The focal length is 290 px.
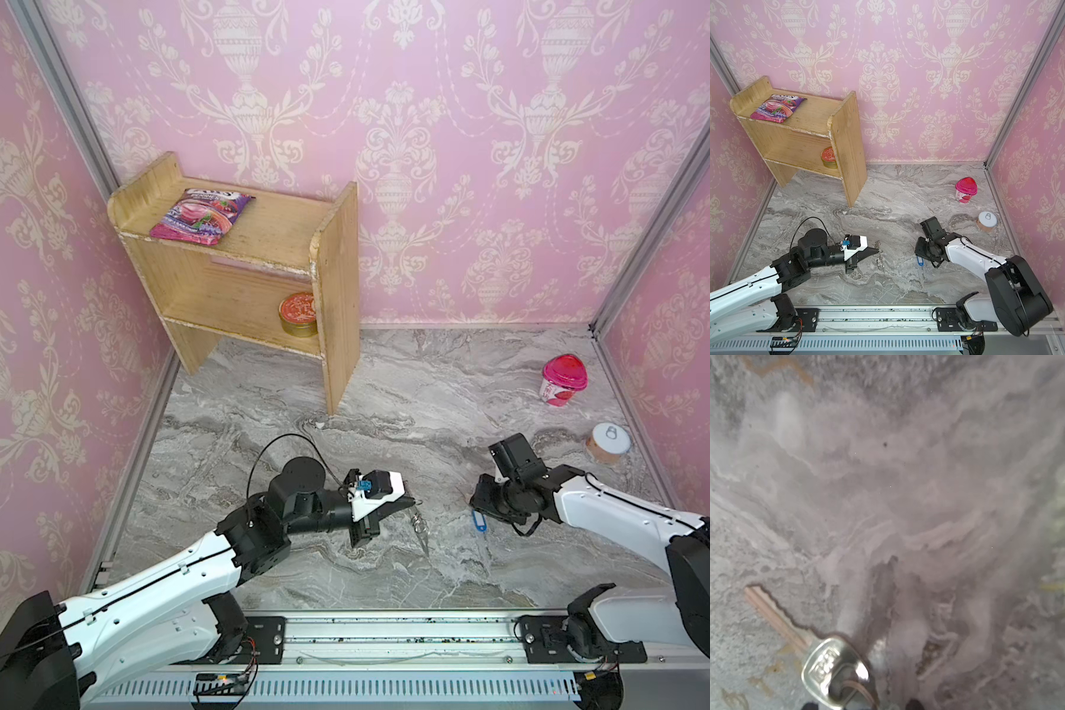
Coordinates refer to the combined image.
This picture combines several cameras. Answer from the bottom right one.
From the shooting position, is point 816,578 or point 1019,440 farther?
point 816,578

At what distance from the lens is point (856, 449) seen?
3.31 inches

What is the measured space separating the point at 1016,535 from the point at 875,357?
0.06 meters

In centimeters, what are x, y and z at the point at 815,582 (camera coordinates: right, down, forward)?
(-2.4, 1.6, 9.5)

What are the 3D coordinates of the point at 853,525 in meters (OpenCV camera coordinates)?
(-0.011, -0.002, 0.088)

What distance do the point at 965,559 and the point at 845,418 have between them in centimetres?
5.0

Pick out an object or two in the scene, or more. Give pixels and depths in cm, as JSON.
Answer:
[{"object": "silver key", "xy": [824, 665], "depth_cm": 10.0}]

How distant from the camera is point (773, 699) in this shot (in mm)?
109

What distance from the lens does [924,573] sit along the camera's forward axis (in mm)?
85

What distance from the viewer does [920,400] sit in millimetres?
78

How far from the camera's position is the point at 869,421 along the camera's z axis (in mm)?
82

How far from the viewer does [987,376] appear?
73 mm

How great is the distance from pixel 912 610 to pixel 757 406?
76 mm

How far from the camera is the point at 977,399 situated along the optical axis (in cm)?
7.5

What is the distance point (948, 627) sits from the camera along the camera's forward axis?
0.282ft

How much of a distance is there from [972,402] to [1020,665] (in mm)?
66

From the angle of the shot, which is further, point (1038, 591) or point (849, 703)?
point (849, 703)
